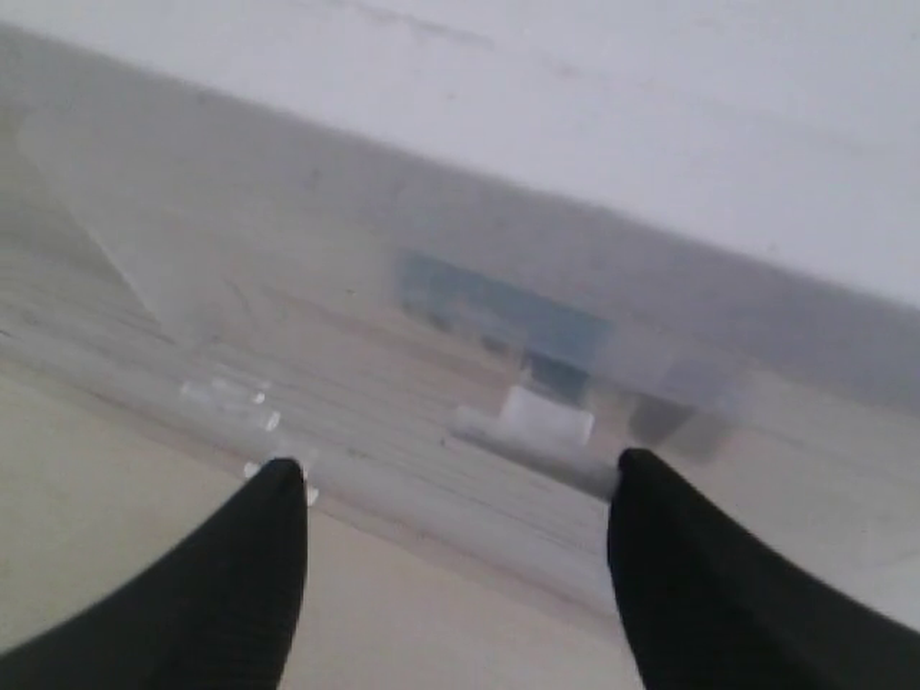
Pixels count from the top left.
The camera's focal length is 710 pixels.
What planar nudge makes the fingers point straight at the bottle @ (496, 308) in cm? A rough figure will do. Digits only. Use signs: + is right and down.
(1, -4)
